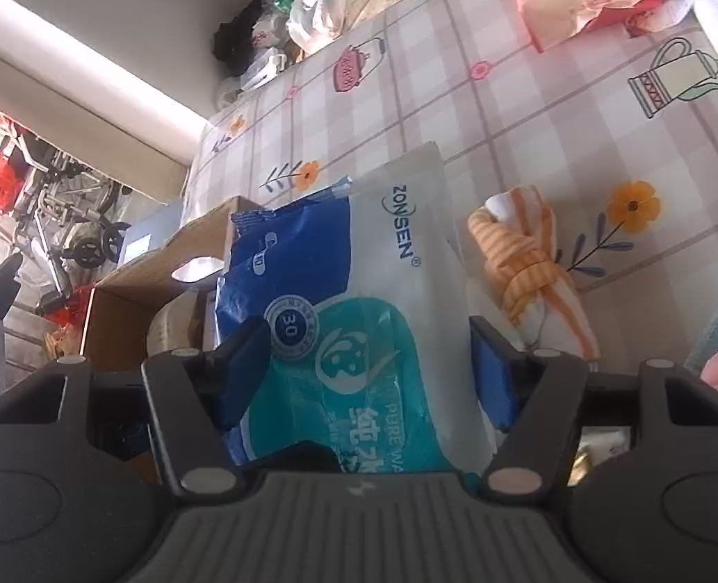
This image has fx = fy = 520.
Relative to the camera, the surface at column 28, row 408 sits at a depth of 74 mm.
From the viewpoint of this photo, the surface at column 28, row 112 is 1463 mm away.
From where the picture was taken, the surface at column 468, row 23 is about 459 mm away.
